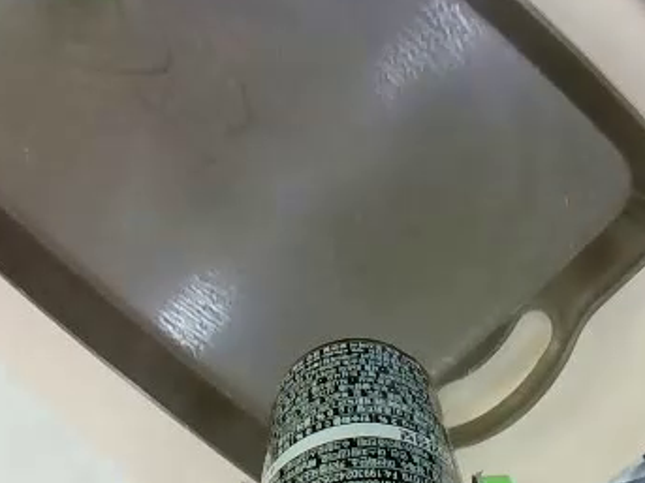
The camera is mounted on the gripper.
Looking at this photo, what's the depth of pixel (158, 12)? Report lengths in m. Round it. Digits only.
0.32

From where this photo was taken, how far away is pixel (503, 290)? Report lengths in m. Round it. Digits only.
0.34

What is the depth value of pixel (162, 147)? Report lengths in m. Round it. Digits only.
0.35

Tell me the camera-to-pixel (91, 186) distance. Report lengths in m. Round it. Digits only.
0.36

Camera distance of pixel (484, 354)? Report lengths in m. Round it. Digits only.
0.36

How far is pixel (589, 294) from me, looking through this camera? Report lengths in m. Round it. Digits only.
0.32

